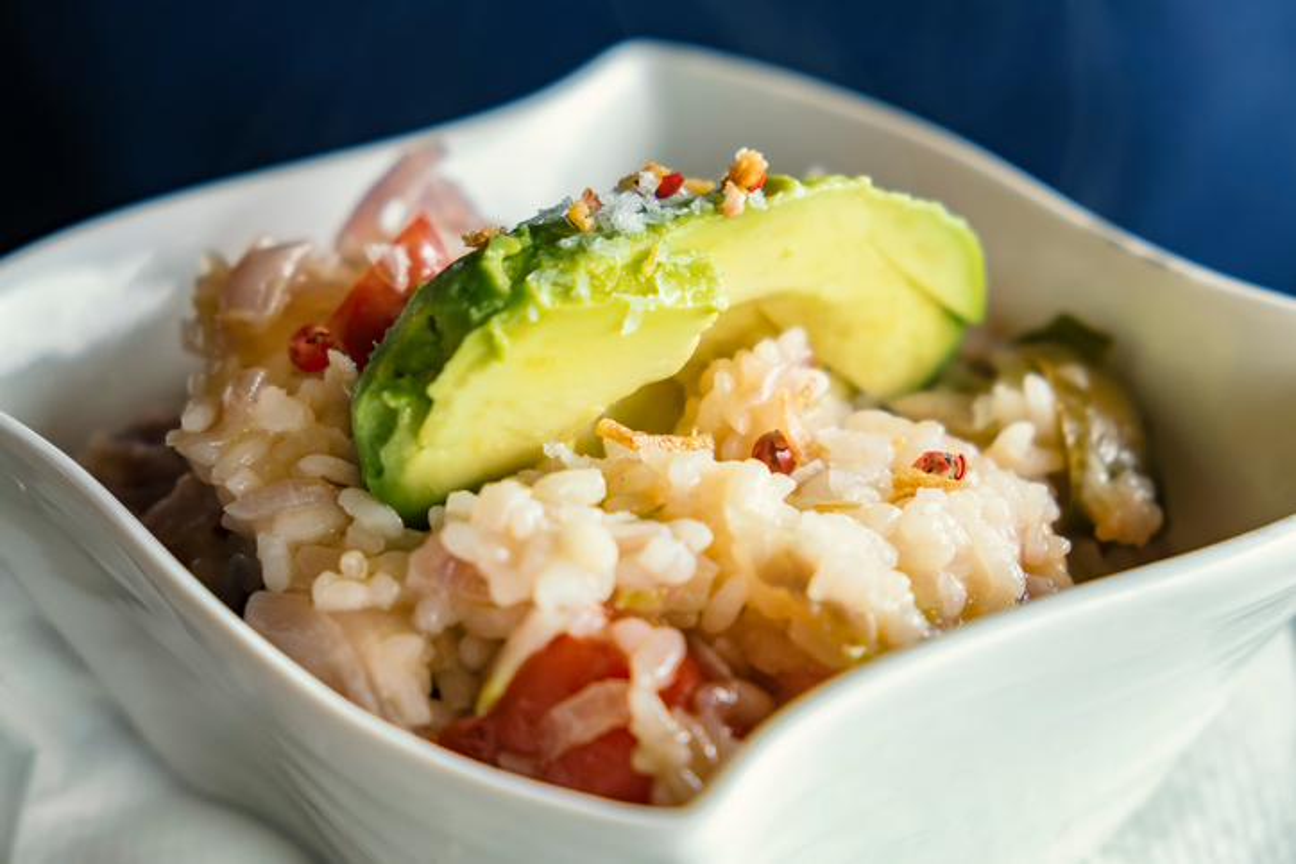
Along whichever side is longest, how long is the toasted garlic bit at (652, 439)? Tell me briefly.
Physically, the toasted garlic bit at (652, 439) is about 1.5cm in length.

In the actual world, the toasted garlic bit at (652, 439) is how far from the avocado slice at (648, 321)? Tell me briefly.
Between the toasted garlic bit at (652, 439) and the avocado slice at (648, 321), the distance is 1.8cm.

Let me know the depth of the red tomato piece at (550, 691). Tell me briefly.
Seen from the camera, the red tomato piece at (550, 691) lies at a depth of 17.0cm.

